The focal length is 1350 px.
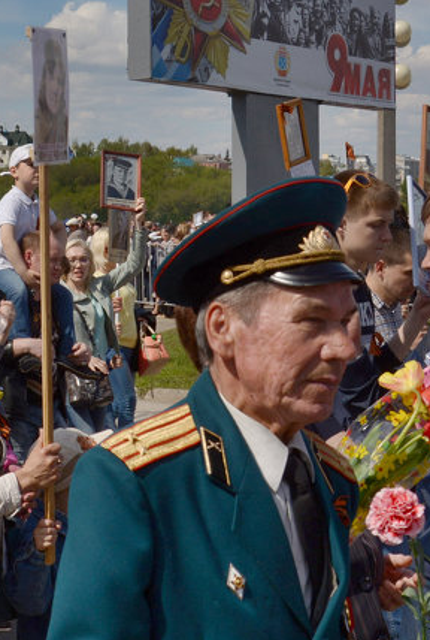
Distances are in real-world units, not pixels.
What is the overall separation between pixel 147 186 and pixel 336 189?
147 ft

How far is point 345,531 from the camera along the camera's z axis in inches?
88.5

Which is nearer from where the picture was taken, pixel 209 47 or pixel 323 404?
pixel 323 404

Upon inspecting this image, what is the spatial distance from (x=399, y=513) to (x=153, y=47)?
10962 mm

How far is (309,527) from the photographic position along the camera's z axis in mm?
2184

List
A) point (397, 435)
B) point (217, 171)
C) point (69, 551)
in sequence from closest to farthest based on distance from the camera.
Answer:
1. point (69, 551)
2. point (397, 435)
3. point (217, 171)

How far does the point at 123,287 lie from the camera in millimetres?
11145

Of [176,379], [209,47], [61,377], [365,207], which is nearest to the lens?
[365,207]

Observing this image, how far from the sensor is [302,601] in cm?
209

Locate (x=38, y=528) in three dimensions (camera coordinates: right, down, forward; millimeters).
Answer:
(-574, 677, 4400)

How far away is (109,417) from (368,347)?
12.0 ft

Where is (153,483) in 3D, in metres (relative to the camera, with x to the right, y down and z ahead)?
(-0.09, 0.25, 2.03)

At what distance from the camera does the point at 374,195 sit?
16.7ft

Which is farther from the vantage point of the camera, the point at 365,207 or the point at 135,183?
the point at 135,183

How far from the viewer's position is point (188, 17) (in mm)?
13997

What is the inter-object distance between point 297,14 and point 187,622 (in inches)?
621

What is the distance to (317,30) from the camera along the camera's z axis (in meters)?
17.6

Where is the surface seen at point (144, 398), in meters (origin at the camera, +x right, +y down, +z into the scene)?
(-0.84, 0.94, 16.15)

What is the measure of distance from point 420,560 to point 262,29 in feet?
46.2

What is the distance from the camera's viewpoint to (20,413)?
6395mm

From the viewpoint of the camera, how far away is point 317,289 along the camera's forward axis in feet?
7.07

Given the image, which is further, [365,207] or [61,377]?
[61,377]

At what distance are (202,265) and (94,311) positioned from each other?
291 inches
